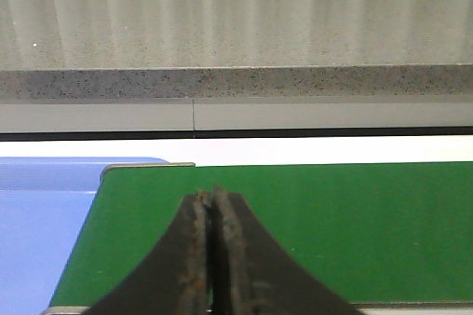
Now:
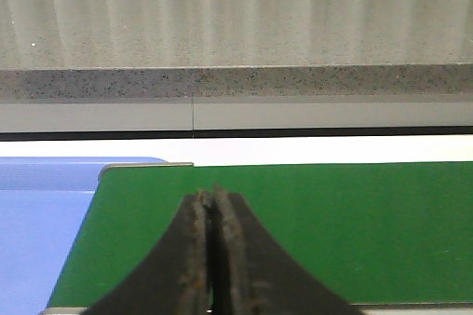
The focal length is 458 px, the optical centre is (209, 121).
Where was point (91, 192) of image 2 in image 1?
[93, 192]
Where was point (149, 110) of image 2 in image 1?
[150, 110]
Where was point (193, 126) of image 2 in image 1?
[194, 126]
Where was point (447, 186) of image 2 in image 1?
[448, 186]
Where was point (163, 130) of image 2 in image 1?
[164, 131]
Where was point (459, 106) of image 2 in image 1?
[460, 107]
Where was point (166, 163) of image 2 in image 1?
[167, 163]
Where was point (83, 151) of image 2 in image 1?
[84, 151]
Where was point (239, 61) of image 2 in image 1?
[240, 61]
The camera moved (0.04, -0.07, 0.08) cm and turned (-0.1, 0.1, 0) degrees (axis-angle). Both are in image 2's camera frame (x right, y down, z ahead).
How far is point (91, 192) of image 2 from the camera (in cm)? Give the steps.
Same point in image 1: (93, 192)
Lens distortion: small
With the camera's turn undone = (93, 192) rotated by (0.1, -0.1, 0) degrees = (92, 191)
Shift in x = 92 - 91 = 1 px, too small to triangulate
Estimated depth ≈ 45.4 cm
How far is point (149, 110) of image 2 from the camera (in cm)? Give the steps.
Same point in image 1: (150, 110)
Lens distortion: small
With the camera's turn undone = (150, 110) rotated by (0.1, -0.1, 0) degrees = (149, 109)
Shift in y = 109 - 110 = -1 px, too small to triangulate
Estimated depth ≈ 55.2 cm
